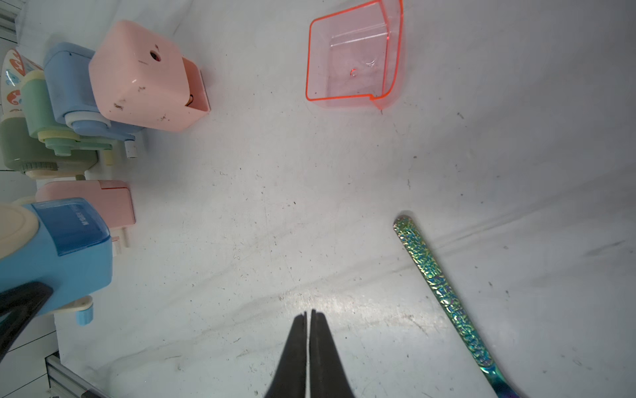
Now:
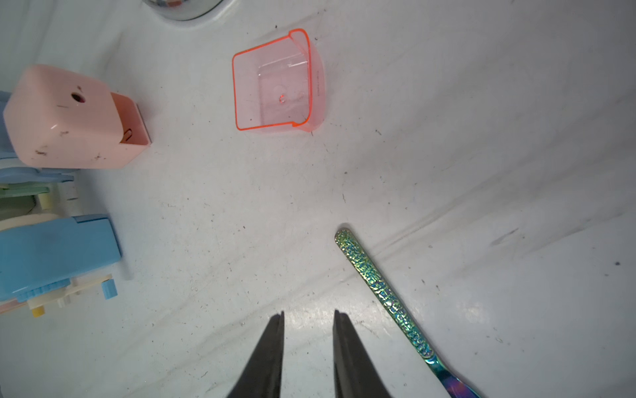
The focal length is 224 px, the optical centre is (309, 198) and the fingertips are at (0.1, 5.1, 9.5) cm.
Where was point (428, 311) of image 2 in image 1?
[492, 317]
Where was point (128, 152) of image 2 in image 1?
[190, 117]
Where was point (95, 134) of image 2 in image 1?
[167, 93]
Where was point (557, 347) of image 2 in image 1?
out of view
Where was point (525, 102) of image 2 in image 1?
out of view
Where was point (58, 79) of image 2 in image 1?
[140, 35]
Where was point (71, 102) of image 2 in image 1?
[150, 59]
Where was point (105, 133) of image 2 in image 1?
[175, 93]
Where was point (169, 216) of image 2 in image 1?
[220, 184]
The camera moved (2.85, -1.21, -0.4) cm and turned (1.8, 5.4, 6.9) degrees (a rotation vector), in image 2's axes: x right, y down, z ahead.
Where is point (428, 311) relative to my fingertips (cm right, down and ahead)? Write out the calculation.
In image 1: (492, 317)
Lens distortion: small
Without the rotation = (492, 317) rotated by (-1.8, -5.4, -6.9) degrees = (474, 297)
Parallax in x = 474 - 428 = 46 px
Pixels from centre = 474 - 309 = 165 px
Depth = (focal length * move right - pixels from centre * move ahead) / parallax = (224 * 2.85 - 165 * (-0.4)) / 46 = (638.4 - (-66)) / 46 = 704.4 / 46 = 15.3 cm
Right of the camera ≈ 8.2 cm
Down from the camera ≈ 7.2 cm
From the fingertips = (right, down, depth) - fingertips = (8.2, 7.2, 15.3) - (0.1, 5.1, 9.5) = (8.1, 2.1, 5.8) cm
If I closed now, would that point be between the fingertips? no
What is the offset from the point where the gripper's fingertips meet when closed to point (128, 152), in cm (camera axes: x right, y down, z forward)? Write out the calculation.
In image 1: (190, 117)
Lens distortion: small
Without the rotation = (190, 117) rotated by (-1.8, -5.4, -6.9) degrees = (154, 137)
Parallax in x = 154 - 128 = 26 px
Pixels from centre = 154 - 309 = -155 px
Depth = (focal length * move right - pixels from centre * move ahead) / parallax = (224 * 2.85 - (-155) * (-0.4)) / 26 = (638.4 - 62) / 26 = 576.4 / 26 = 22.2 cm
Right of the camera ≈ -17.9 cm
Down from the camera ≈ -4.3 cm
From the fingertips = (right, down, depth) - fingertips = (-17.9, -4.3, 22.2) - (0.1, 5.1, 9.5) = (-18.0, -9.4, 12.7) cm
If I closed now, would that point be between the fingertips? no
